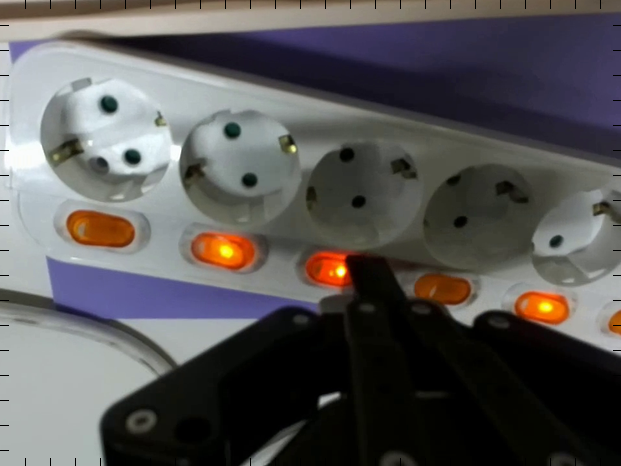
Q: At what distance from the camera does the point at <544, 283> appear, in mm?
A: 188 mm, roughly.
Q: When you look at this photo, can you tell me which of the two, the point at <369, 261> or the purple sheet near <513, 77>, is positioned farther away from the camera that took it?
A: the purple sheet near <513, 77>
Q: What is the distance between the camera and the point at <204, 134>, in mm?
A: About 162 mm.
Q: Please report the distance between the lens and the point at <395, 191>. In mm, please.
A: 178 mm.
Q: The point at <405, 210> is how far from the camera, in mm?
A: I'd estimate 174 mm.
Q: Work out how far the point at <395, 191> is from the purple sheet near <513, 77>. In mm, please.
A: The distance is about 67 mm.
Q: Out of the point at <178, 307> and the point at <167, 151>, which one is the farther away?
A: I'd go with the point at <178, 307>.
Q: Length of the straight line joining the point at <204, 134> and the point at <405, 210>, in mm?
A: About 77 mm.
